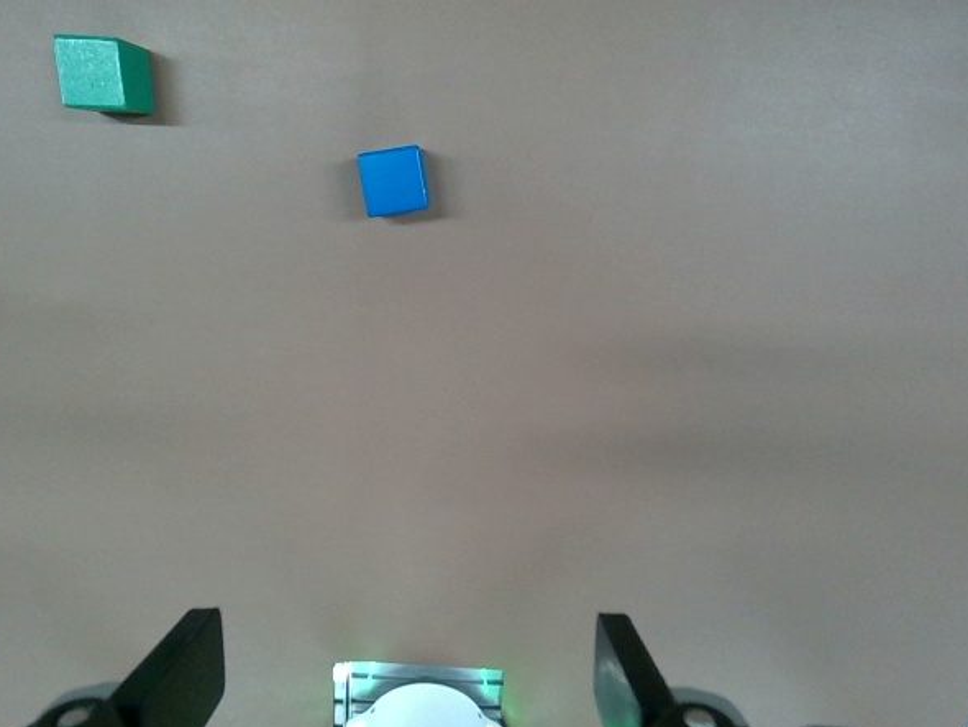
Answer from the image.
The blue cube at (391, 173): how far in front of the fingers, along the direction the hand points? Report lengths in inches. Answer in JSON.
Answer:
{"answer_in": 14.6}
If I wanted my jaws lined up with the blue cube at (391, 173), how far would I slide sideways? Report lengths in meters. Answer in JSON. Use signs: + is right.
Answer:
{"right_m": -0.040}
